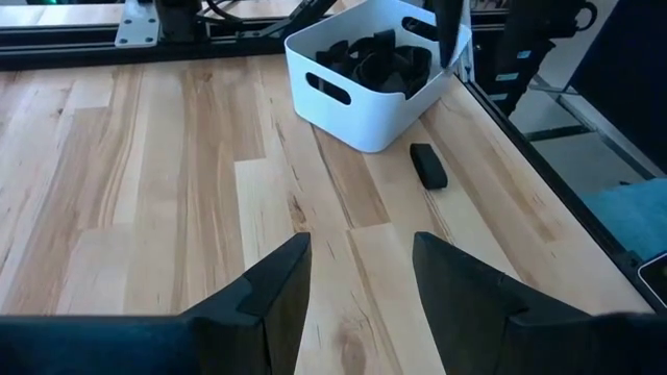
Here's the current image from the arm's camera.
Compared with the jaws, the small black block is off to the right.
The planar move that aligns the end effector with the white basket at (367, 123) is 0.020m right and 0.004m up.
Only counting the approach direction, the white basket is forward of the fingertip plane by 0.234m.
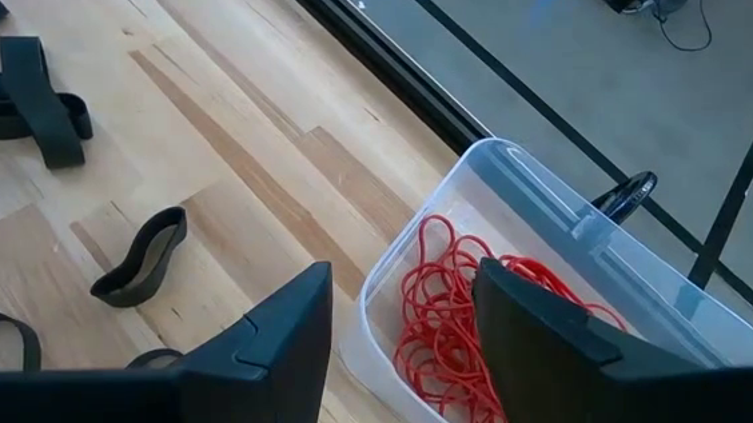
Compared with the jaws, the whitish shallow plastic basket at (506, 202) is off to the right.
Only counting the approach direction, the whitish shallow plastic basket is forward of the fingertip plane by 0.204m.
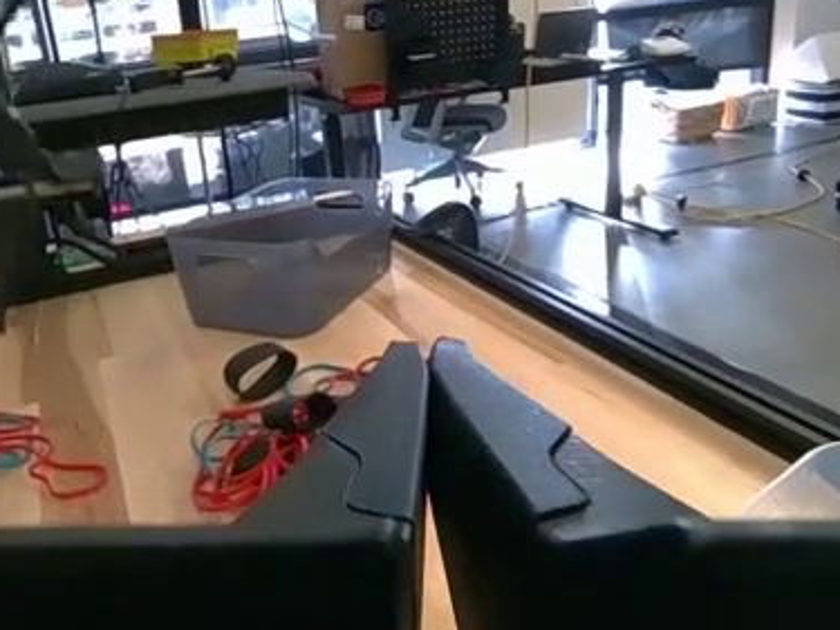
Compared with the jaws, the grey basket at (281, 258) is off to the left.
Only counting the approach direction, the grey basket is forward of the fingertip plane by 0.416m.
